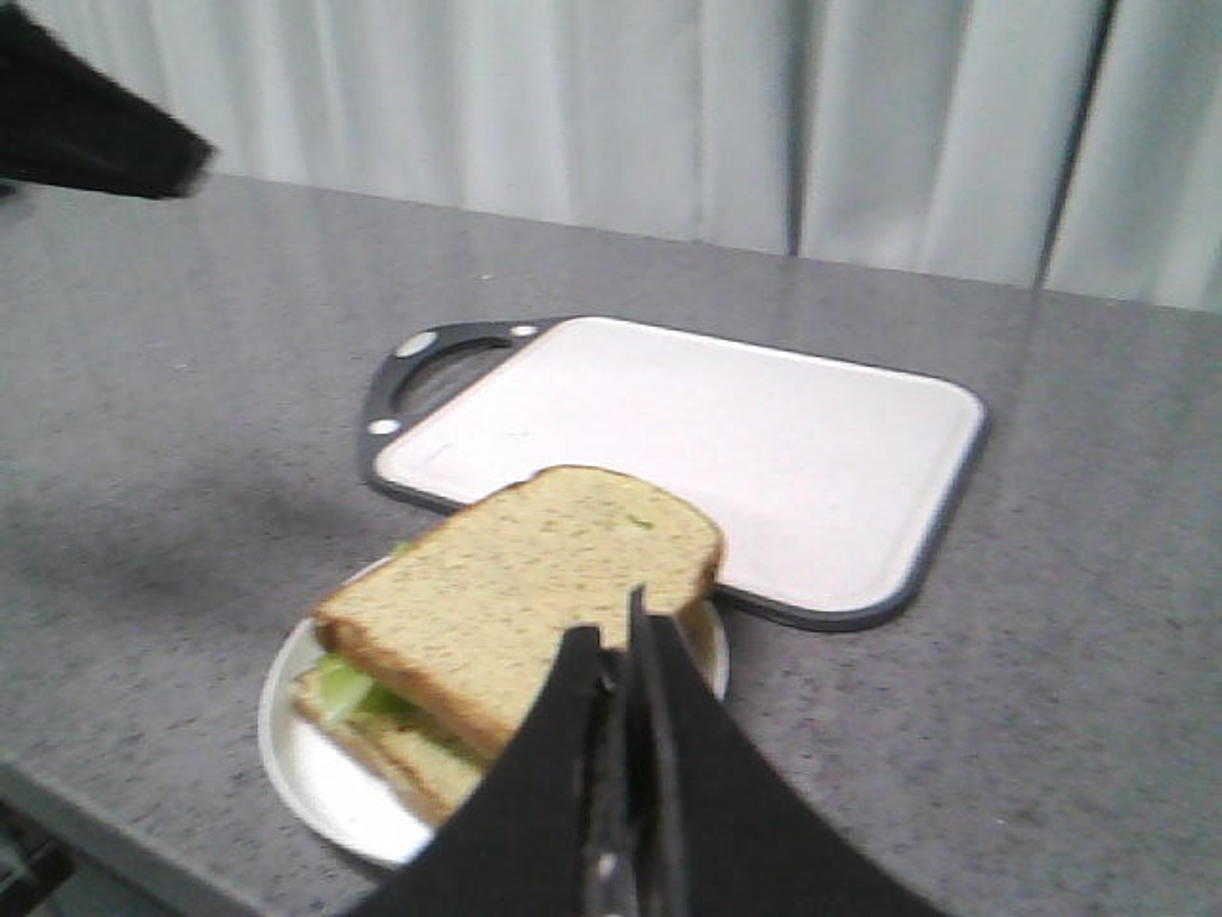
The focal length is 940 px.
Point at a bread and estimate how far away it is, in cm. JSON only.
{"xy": [461, 619], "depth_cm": 34.5}
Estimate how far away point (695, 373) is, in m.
0.618
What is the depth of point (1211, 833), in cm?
32.4
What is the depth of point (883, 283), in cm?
74.1
